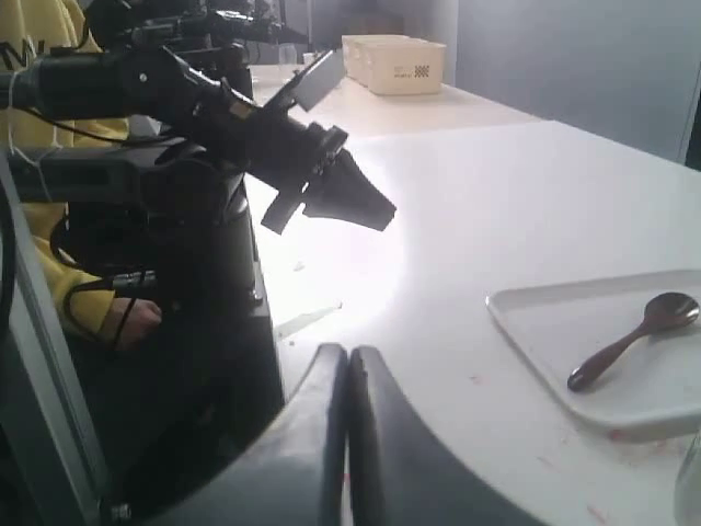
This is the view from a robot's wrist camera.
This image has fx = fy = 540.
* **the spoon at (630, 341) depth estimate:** 46.6 centimeters
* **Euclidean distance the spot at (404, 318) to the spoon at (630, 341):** 19.7 centimeters
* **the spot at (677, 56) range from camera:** 133.9 centimeters
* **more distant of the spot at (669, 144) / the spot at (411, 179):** The spot at (669, 144)
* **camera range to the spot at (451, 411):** 40.8 centimeters
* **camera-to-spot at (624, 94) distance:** 153.3 centimeters
